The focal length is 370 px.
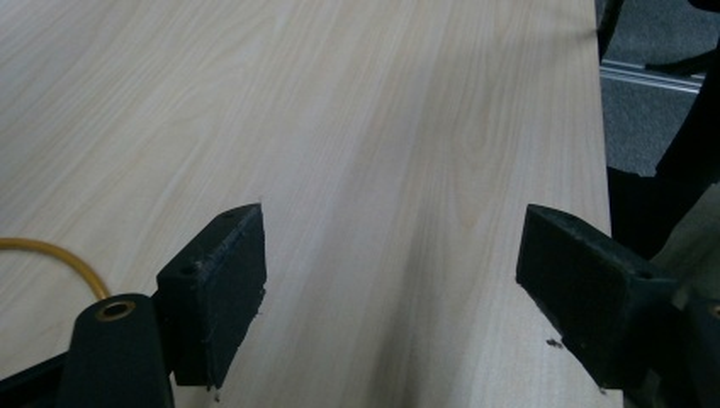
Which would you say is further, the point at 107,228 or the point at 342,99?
the point at 342,99

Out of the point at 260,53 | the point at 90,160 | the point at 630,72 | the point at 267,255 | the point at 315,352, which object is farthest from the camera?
the point at 630,72

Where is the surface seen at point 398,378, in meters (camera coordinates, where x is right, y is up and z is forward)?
(0.016, -0.070, 0.148)

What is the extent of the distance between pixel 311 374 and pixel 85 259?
0.410 ft

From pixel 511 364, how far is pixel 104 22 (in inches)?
14.00

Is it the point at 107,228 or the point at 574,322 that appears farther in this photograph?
the point at 107,228

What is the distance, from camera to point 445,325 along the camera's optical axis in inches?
6.23

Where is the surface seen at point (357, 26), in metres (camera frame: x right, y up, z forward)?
(-0.001, 0.131, 0.272)

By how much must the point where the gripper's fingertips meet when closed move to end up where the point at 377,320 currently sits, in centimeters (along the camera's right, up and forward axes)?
(-0.2, -4.4, 4.7)

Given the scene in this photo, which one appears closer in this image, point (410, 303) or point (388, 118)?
point (410, 303)

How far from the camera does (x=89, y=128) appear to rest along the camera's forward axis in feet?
0.733

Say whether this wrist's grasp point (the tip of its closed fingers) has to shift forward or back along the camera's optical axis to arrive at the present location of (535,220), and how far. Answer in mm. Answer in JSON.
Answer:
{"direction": "back", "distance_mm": 20}

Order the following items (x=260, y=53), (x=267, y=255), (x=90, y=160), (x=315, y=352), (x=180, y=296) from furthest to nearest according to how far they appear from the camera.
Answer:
(x=260, y=53) > (x=90, y=160) > (x=267, y=255) > (x=315, y=352) > (x=180, y=296)

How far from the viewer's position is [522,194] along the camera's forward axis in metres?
0.192

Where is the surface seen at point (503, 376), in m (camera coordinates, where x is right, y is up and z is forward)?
(0.059, -0.070, 0.147)

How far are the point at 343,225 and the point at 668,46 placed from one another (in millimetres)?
1634

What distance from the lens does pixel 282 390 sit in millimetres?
146

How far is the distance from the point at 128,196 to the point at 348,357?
0.475ft

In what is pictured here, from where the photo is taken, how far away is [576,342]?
7.9 centimetres

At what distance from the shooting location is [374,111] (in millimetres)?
225

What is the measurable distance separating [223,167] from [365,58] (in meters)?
0.122

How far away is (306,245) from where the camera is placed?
0.588 feet

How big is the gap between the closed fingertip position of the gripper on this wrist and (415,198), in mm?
83

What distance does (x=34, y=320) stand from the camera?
16.3cm

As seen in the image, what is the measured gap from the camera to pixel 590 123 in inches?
8.60

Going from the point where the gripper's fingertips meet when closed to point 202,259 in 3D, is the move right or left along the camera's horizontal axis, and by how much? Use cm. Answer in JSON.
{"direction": "left", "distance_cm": 4.1}
